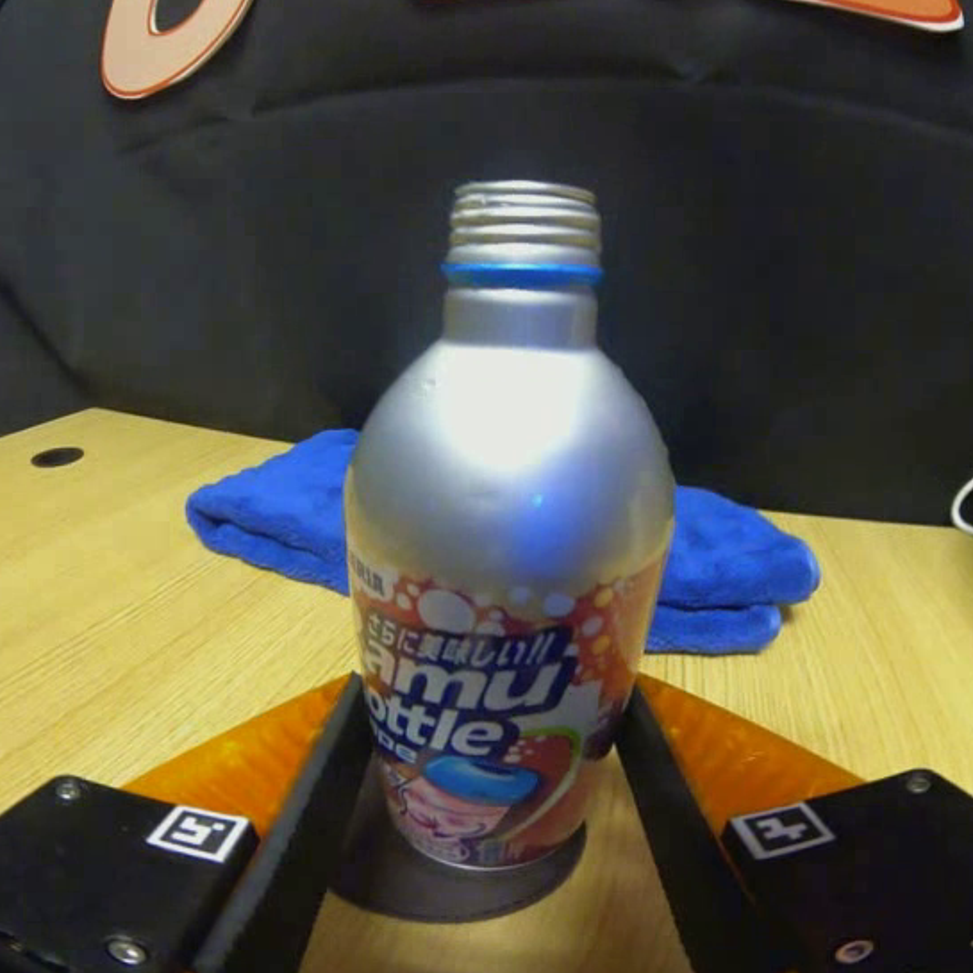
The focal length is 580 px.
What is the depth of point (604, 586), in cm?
8.6
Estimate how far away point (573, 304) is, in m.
0.09
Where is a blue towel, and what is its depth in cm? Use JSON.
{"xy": [265, 513], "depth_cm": 29.5}
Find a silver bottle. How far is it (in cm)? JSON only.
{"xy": [511, 481], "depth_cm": 8.2}
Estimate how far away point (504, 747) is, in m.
0.10
